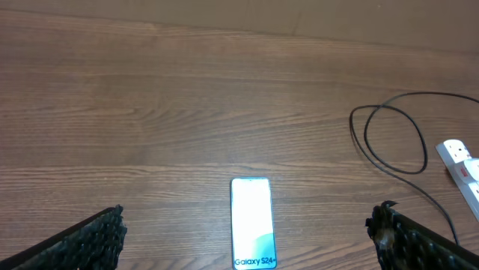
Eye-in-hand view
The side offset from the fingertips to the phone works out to 0.02 meters right.
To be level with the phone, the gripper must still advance 0.27 meters.
